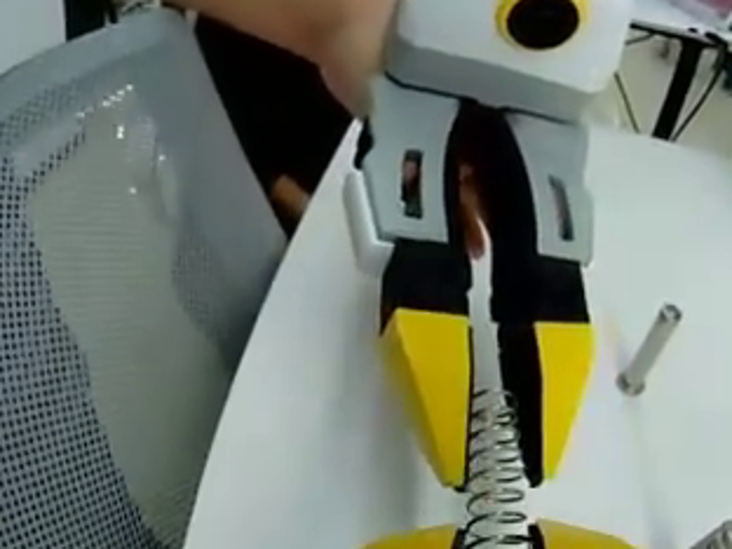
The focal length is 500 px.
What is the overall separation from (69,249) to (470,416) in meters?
0.182

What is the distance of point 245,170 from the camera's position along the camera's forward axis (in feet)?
1.031

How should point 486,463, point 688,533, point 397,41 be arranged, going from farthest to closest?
point 688,533
point 397,41
point 486,463

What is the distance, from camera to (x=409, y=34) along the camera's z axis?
0.144m

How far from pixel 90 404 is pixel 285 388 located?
9.9 centimetres

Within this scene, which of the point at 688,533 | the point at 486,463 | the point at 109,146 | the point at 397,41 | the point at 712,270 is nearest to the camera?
the point at 486,463

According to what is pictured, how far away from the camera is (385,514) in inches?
7.54

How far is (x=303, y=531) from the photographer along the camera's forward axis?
0.611ft

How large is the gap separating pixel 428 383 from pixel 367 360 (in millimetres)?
135

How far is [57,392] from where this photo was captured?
176 millimetres

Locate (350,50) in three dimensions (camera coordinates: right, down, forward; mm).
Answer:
(-11, -100, 208)

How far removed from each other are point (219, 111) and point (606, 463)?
0.294 meters

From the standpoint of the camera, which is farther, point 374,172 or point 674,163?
point 674,163

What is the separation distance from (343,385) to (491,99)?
0.153 m

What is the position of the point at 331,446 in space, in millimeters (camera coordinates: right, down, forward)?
(-18, 78, 219)

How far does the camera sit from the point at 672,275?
31.4 centimetres

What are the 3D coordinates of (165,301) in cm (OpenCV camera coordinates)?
(-10.5, 1.2, 24.3)

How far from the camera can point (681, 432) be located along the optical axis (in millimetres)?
212

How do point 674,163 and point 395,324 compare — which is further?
point 674,163

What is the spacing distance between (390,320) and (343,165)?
306mm

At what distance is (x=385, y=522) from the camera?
0.620 feet

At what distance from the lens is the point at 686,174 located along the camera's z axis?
0.449 metres

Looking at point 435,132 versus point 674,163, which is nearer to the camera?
point 435,132
